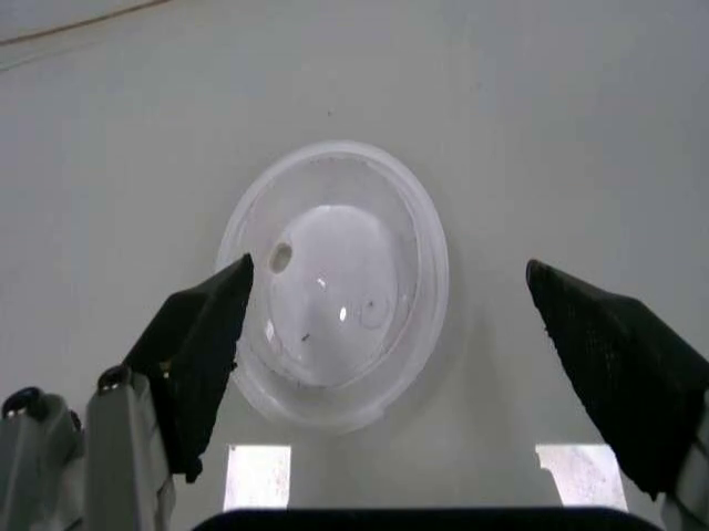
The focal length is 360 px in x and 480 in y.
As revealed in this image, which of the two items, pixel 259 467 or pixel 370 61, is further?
pixel 370 61

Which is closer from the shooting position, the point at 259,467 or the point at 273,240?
the point at 259,467

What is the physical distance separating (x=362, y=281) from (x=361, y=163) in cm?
4.5

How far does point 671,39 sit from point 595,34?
0.03 metres

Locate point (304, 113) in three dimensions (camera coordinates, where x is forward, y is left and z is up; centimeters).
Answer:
(18.3, 2.3, 5.8)

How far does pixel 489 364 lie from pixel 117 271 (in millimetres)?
167

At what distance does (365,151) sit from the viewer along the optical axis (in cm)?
16.8

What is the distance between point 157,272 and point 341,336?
92 mm

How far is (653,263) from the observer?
5.14 inches

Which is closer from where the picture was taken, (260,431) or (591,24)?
(260,431)

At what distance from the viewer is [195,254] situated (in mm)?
166

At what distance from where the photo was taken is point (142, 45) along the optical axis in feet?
0.73

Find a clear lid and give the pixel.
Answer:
[338,282]

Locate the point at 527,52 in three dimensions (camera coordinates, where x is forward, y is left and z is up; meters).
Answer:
(0.172, -0.086, 0.077)

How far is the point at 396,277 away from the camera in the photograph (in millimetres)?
143

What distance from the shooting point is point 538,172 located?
15.0 cm

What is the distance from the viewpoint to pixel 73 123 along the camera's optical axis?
21.0 centimetres

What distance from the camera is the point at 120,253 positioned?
173 mm
